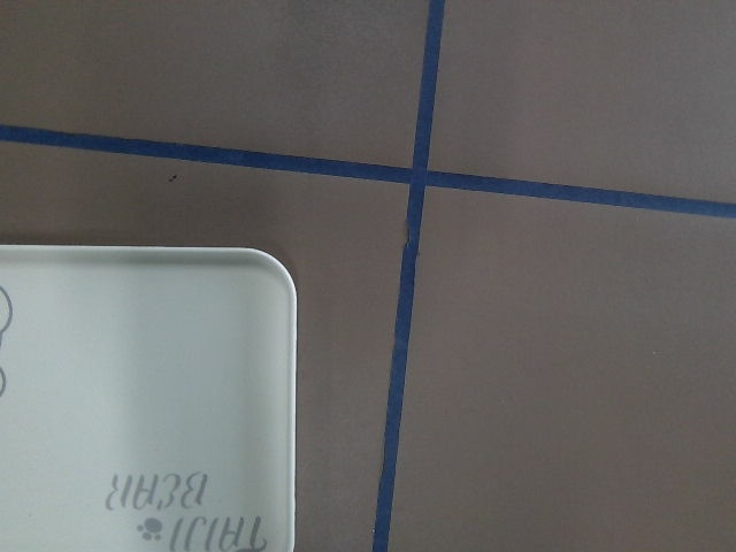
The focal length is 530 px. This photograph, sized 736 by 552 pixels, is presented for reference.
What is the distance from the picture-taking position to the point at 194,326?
345 millimetres

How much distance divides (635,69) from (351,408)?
29.7 centimetres

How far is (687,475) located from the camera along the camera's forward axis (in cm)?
37.2

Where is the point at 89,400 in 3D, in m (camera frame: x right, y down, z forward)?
(-0.181, 0.082, 0.343)

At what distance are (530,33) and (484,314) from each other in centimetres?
18.9

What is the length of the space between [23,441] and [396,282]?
0.861 ft

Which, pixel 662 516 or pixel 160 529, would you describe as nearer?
pixel 160 529

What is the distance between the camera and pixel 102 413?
0.344 m

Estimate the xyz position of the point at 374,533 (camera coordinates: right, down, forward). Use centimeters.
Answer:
(0.3, 17.5, 35.9)

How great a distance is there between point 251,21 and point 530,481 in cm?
35.8

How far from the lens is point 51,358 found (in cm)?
34.1

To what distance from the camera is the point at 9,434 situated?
0.341 meters

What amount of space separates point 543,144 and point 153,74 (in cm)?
25.8

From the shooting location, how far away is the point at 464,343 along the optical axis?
14.11 inches

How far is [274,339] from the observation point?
1.139 ft

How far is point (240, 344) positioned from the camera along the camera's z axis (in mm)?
347

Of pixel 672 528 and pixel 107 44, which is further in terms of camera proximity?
pixel 672 528

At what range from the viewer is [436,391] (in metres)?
0.358

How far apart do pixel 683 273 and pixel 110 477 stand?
0.408 metres

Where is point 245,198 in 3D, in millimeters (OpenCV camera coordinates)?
(-81, -49, 346)
